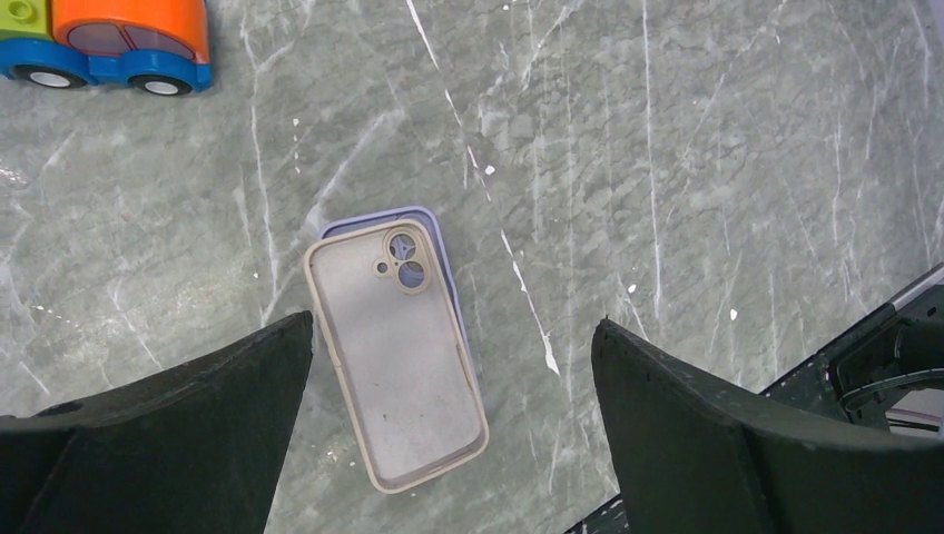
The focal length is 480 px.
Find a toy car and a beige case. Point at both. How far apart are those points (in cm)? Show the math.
Toy car: at (77, 43), depth ≈ 22.9 cm
Beige case: at (387, 323), depth ≈ 29.5 cm
Offset across the image ≈ 19.8 cm
Depth offset = 29.5 - 22.9 = 6.6 cm
Distance = √(offset across the image² + depth offset²) = √(19.8² + 6.6²) = 20.9 cm
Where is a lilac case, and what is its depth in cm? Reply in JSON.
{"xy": [418, 214], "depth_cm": 31.0}
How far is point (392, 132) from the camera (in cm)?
31.0
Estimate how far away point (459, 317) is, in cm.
31.2
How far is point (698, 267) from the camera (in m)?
0.391
